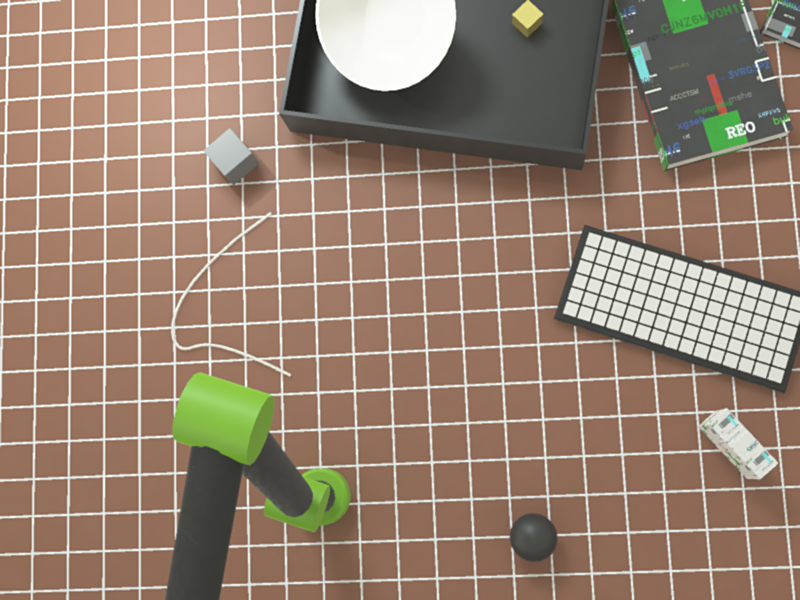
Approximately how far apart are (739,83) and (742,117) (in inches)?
1.81

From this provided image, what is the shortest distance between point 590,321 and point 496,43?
1.320 ft

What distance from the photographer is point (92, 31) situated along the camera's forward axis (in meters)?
1.481

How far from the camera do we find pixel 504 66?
1411mm

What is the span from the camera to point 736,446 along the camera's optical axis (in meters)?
1.238

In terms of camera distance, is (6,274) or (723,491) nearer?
(723,491)

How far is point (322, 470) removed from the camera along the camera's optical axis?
1319mm

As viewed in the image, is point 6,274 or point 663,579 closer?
point 663,579

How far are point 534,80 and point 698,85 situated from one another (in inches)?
8.42

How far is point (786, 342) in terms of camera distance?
130.5cm

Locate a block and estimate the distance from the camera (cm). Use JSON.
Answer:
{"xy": [527, 18], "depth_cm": 138.8}

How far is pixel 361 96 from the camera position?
1424 millimetres

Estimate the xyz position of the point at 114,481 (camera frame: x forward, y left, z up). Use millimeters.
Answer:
(1377, 378, -240)

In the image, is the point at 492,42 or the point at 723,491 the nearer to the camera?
the point at 723,491

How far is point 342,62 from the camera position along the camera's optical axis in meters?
1.383

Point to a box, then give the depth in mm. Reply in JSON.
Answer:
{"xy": [738, 444], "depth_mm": 1238}

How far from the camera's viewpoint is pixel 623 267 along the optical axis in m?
1.342

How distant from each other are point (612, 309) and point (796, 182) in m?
0.295

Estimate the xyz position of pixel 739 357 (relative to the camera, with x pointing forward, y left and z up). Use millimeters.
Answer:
(1310, -428, -72)
